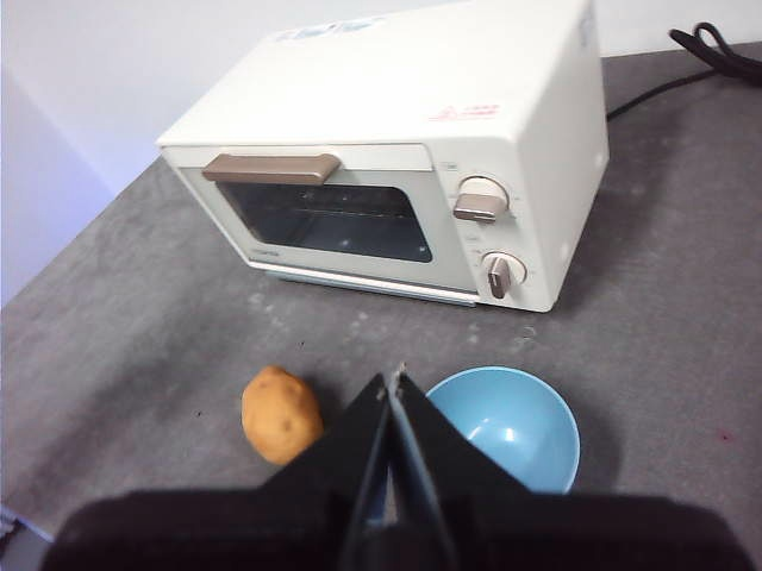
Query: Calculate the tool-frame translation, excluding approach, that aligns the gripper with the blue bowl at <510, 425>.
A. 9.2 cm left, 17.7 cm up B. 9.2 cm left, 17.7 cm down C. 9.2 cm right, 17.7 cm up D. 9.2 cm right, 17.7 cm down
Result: D. 9.2 cm right, 17.7 cm down
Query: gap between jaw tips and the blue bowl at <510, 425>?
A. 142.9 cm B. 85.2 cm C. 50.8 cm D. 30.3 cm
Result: D. 30.3 cm
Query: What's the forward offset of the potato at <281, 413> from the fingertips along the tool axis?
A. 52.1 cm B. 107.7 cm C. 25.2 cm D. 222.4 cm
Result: C. 25.2 cm
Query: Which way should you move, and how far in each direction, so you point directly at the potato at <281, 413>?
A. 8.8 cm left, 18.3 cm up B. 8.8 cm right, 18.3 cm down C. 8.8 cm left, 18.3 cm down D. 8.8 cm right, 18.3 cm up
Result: C. 8.8 cm left, 18.3 cm down
